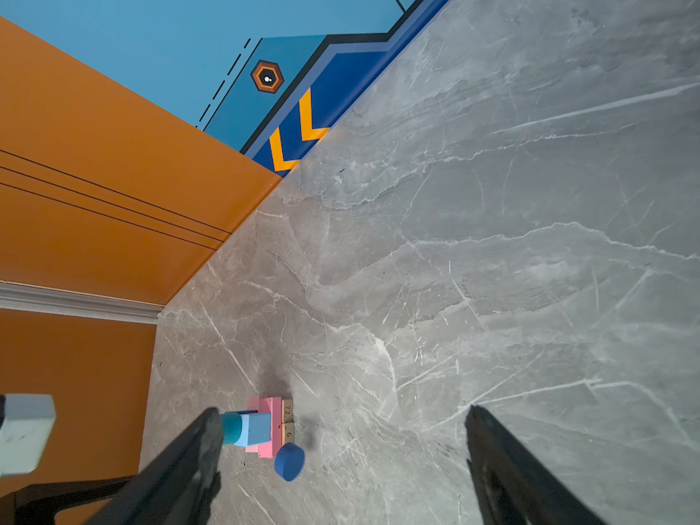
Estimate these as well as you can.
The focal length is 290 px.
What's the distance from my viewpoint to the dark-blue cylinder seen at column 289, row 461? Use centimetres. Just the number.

32.1

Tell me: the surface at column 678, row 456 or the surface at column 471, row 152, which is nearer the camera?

surface at column 678, row 456

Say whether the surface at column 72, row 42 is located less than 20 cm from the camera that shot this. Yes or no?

No.

